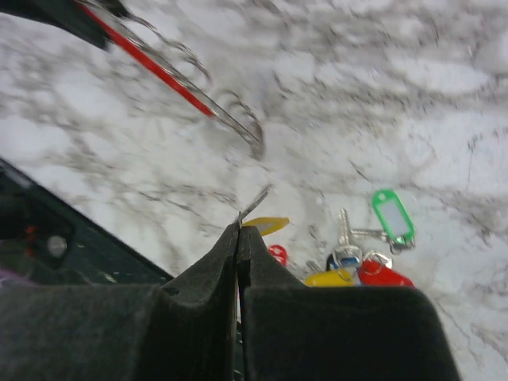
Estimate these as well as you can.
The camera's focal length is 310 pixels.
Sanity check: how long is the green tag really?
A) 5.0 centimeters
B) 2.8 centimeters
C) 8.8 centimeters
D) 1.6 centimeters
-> A)
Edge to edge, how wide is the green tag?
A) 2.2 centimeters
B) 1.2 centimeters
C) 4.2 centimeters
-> A)
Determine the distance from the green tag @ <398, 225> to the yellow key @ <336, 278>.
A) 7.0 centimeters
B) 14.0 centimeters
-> A)
